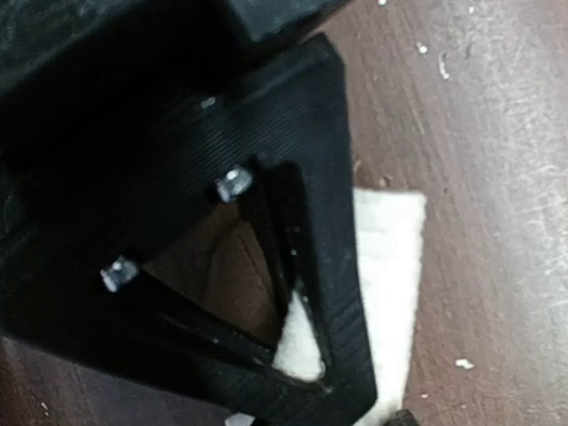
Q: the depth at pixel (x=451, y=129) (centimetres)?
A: 11.0 centimetres
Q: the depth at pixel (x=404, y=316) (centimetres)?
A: 9.4 centimetres
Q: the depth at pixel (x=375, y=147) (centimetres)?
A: 11.5 centimetres
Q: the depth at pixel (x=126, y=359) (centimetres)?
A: 5.9 centimetres
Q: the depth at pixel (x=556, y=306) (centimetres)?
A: 10.1 centimetres
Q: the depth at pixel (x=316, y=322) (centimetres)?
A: 8.0 centimetres
